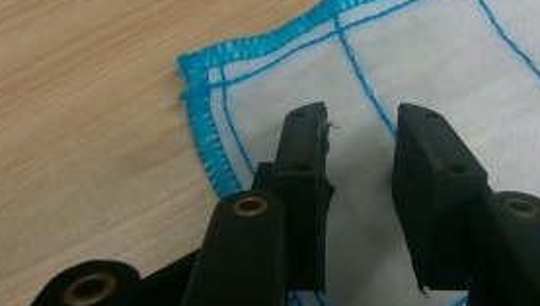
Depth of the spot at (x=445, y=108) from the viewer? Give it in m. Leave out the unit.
0.115
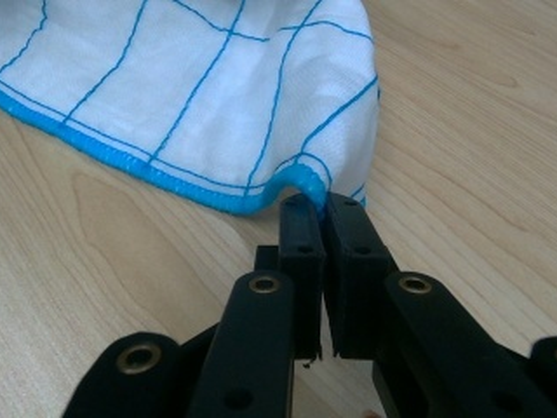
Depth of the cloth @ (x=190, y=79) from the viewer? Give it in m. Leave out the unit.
0.186
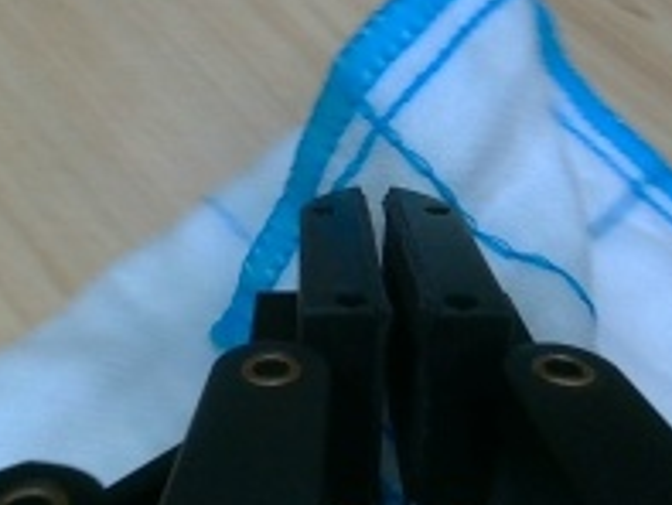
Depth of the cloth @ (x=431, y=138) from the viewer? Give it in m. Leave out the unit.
0.161
